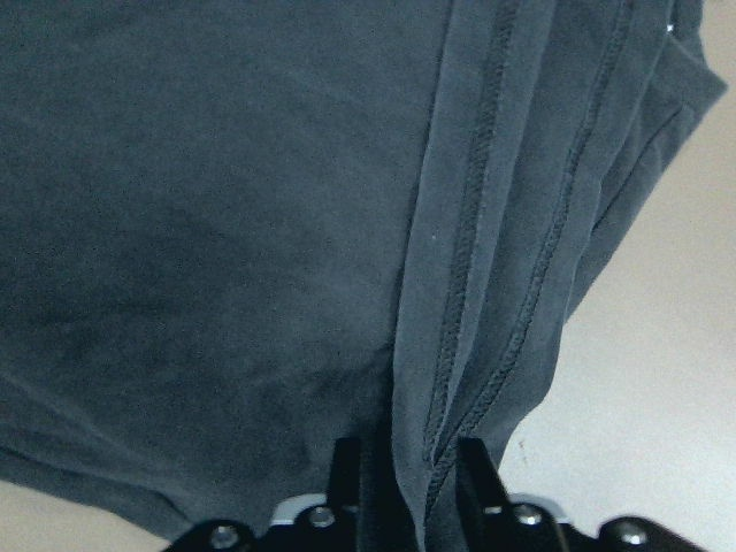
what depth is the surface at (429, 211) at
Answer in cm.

~18.5 cm

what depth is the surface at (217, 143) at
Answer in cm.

~15.3 cm

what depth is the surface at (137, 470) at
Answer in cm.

~15.5 cm

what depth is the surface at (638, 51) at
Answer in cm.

~21.9 cm

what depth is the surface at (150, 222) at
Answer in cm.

~14.7 cm

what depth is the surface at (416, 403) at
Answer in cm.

~17.9 cm

